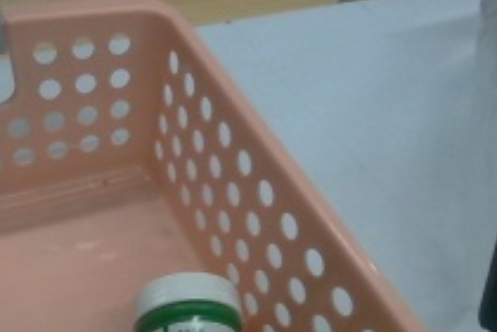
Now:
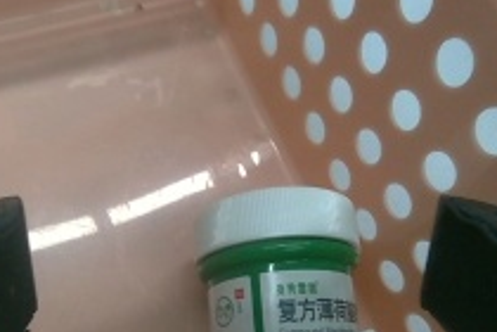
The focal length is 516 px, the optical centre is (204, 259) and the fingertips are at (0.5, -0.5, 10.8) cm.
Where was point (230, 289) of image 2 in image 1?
out of view
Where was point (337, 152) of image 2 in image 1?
[229, 259]
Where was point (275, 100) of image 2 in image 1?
[194, 232]
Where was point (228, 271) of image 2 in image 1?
[150, 327]
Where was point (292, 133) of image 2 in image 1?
[205, 252]
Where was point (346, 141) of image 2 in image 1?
[231, 249]
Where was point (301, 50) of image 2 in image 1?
[202, 199]
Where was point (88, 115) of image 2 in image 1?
[68, 248]
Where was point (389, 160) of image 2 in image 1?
[253, 256]
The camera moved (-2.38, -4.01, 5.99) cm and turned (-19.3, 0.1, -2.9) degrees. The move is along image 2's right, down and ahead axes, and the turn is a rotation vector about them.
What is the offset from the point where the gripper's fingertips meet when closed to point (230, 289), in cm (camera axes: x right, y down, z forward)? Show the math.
Same point in image 1: out of view, so can't triangulate
Estimated depth ≈ 11.3 cm
Right of the camera = (x - centre x) * depth / focal length = (230 - 204) * 11.3 / 516 = 0.6 cm
Down from the camera = (y - centre y) * depth / focal length = (289 - 259) * 11.3 / 516 = 0.7 cm
Offset = (right, down, depth) - fingertips = (0.6, 0.7, 11.3) - (0.5, -0.5, 10.8) = (0.1, 1.2, 0.5) cm
Between the fingers? maybe
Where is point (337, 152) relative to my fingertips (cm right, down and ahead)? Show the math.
Same point in image 1: (229, 259)
Lens distortion: small
With the camera's turn undone = (229, 259) rotated by (19.3, -0.1, 2.9) degrees = (234, 80)
Disparity in x = 234 - 337 = -103 px
Pixels from centre = 234 - 204 = 30 px
Depth = (focal length * move right - pixels from centre * move ahead) / disparity = (516 * (-2.38) - 30 * 5.99) / (-103) = (-1228.08 - 179.7) / (-103) = -1407.78 / (-103) = 13.7 cm
Right of the camera = (x - centre x) * depth / focal length = (337 - 204) * 13.7 / 516 = 3.5 cm
Down from the camera = (y - centre y) * depth / focal length = (152 - 259) * 13.7 / 516 = -2.8 cm
Offset = (right, down, depth) - fingertips = (3.5, -2.8, 13.7) - (0.5, -0.5, 10.8) = (3.0, -2.3, 2.9) cm
Between the fingers? no
